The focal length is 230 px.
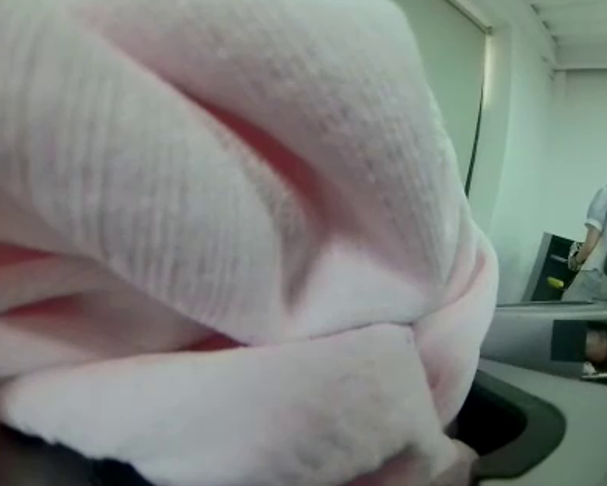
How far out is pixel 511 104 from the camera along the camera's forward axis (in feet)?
3.872

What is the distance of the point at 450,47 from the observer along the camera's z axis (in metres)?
1.143

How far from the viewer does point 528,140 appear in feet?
4.300

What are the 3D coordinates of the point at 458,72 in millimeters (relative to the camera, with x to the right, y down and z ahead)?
(1027, -1211, 1211)

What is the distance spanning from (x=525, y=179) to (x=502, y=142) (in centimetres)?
43.8

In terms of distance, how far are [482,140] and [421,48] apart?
0.833 meters

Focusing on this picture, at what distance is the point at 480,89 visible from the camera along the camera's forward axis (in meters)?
1.308

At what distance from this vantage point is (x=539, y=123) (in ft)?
4.272

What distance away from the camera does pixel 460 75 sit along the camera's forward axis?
122.1 centimetres

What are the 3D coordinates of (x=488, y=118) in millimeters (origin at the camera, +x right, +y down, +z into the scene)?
(1364, -975, 1345)

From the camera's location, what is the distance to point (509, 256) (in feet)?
5.081

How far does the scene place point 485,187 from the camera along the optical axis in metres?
1.422

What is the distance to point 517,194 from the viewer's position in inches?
54.96

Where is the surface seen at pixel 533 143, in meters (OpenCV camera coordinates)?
(1.865, -0.869, 1.329)
